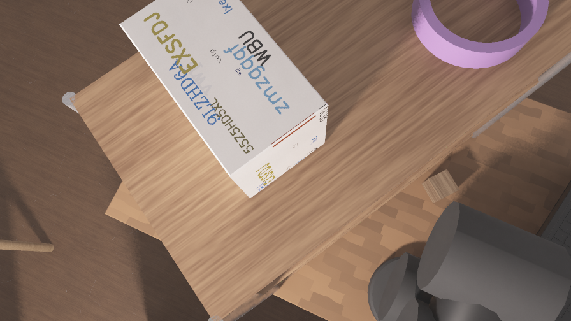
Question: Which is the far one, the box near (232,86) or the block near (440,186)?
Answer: The block.

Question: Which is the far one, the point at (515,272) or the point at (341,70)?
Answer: The point at (515,272).

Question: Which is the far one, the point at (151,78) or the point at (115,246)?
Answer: The point at (115,246).

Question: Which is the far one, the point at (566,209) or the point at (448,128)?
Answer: The point at (566,209).

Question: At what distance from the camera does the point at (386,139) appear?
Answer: That's 30.7 cm.

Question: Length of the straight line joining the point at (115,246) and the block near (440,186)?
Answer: Looks like 116.6 cm.

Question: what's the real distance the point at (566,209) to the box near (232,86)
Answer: I get 74.0 cm.

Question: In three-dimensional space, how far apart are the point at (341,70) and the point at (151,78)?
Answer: Straight line: 15.0 cm.

